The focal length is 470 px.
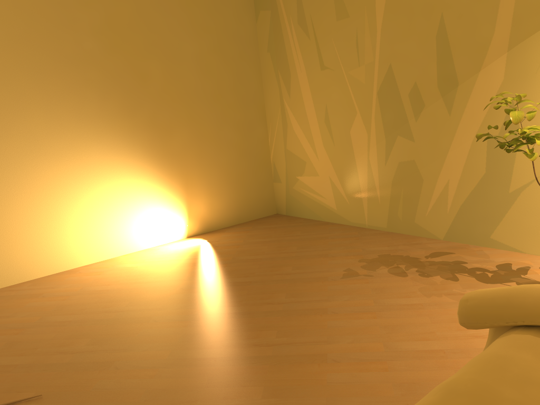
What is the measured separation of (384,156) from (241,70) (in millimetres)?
1421

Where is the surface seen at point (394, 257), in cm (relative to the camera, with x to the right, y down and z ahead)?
(70, 30, 261)

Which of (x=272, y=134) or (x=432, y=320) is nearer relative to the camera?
(x=432, y=320)

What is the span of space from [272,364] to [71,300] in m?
1.36

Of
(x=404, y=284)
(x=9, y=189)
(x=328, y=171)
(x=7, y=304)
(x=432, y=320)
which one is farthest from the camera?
(x=328, y=171)

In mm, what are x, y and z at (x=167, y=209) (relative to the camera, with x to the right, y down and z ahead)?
(-754, 49, 3457)

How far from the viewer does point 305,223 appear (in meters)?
3.62

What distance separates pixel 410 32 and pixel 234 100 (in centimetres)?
151

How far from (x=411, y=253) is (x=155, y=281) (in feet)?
4.75

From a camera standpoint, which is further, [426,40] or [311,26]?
[311,26]

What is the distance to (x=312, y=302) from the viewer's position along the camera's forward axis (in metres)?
2.11

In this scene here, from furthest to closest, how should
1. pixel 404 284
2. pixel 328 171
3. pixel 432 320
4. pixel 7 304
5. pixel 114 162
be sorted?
pixel 328 171 → pixel 114 162 → pixel 7 304 → pixel 404 284 → pixel 432 320

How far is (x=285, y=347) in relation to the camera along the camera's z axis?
1738 mm

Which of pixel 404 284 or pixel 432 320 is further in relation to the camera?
pixel 404 284

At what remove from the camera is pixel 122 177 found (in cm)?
323

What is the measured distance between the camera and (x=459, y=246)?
105 inches

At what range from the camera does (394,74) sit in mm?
2858

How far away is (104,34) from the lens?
3080 millimetres

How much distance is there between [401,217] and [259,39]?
1873mm

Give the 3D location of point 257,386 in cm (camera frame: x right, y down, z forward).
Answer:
(-4, 59, 150)

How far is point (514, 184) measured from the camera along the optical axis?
2.41 meters

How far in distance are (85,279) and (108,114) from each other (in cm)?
110

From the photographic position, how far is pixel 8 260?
9.33 feet
